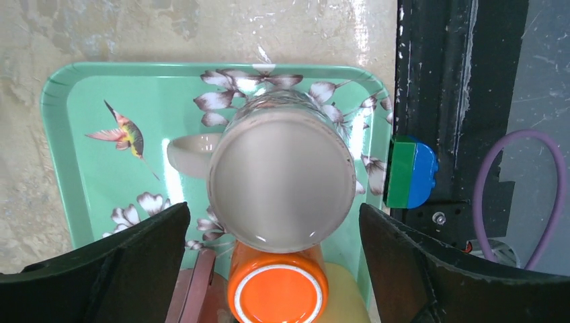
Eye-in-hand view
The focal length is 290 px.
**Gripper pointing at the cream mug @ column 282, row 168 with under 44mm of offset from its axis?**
yes

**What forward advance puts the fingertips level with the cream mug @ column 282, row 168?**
Around 11mm to go.

